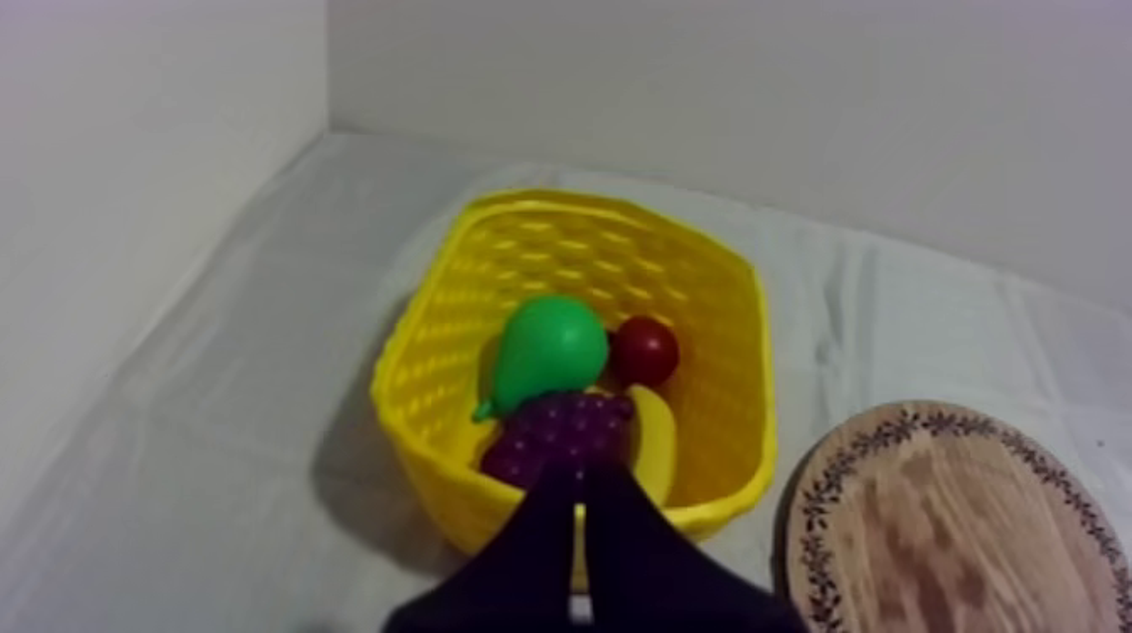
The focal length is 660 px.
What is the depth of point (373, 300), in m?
0.494
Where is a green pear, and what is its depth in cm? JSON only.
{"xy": [546, 349], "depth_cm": 39.4}
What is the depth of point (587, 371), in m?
0.402
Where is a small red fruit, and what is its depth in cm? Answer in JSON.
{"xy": [644, 349], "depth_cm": 42.5}
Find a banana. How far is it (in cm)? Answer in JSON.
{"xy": [654, 443], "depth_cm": 37.0}
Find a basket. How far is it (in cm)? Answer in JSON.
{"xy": [438, 337], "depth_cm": 36.0}
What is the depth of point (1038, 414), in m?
0.481
